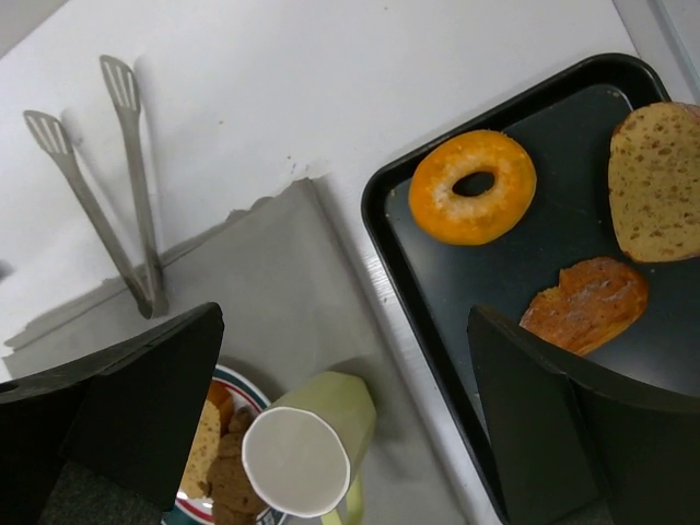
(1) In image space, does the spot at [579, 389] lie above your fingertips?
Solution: no
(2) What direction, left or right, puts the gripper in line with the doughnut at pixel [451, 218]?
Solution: right
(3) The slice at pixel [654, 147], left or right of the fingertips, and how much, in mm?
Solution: 206 mm right
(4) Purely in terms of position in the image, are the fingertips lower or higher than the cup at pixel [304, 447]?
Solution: higher
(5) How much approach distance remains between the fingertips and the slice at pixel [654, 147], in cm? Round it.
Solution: 16 cm
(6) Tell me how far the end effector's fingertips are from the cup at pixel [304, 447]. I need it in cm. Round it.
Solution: 20 cm
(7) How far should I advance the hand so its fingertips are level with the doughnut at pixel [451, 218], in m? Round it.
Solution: 0.16 m
